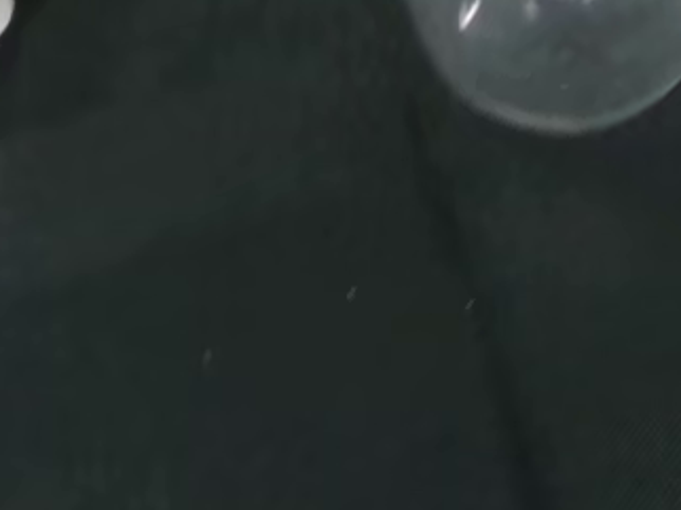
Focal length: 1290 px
**Question:** Estimate how far from the lens the surface at (269, 312) is.
a. 21.8 cm
b. 33.9 cm
c. 14.0 cm
d. 52.6 cm
**Answer:** a

**Question:** What depth does the camera see the surface at (559, 267) at?
a. 21.0 cm
b. 36.4 cm
c. 63.1 cm
d. 12.1 cm
**Answer:** a

**Question:** what depth is the surface at (629, 231) at
a. 20.9 cm
b. 42.1 cm
**Answer:** a

